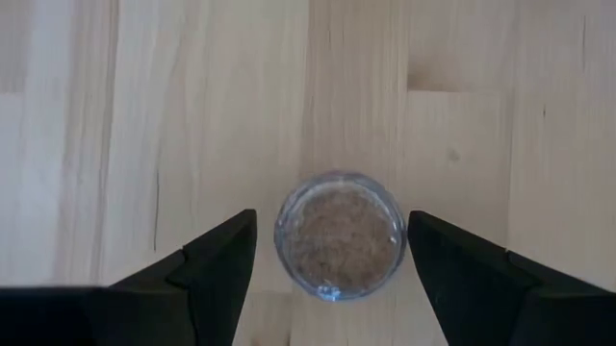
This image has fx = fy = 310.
Now find how far the small jar at (339, 234) is from the surface at (74, 115).
Just about 148 mm.
How much distance separates the camera from the small jar at (339, 234)?
It's roughly 89 mm from the lens.
In this picture, how far from the camera is the surface at (494, 219)?
The camera is 138 mm from the surface at (494, 219).
Next, the distance between the surface at (89, 99) and the surface at (532, 239).
Somewhere around 218 mm.
Quick one: depth of the surface at (74, 115)?
The camera is 154 mm from the surface at (74, 115).
Check whether the distance from the camera to the surface at (240, 321) exceeds 94 mm. (Y/N)
Y
